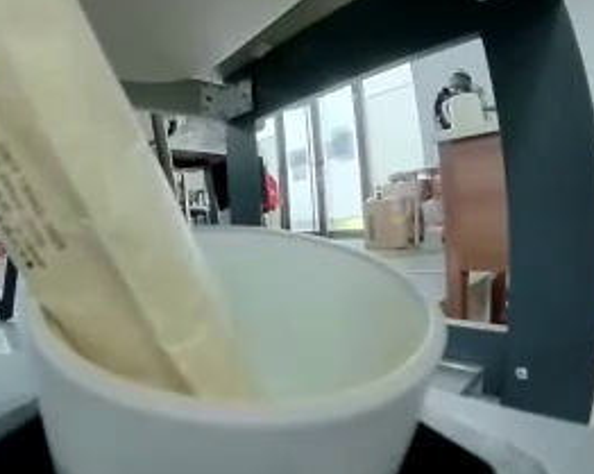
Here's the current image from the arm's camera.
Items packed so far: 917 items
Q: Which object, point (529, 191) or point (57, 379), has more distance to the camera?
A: point (529, 191)
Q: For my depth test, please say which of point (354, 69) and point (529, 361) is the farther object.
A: point (354, 69)
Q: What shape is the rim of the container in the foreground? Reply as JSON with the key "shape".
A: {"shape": "round"}
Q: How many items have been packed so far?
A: So far, 917 items have been packed.
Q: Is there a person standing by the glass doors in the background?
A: No, there isn't.
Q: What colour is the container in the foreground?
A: White
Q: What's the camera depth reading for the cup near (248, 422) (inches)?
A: 2.3
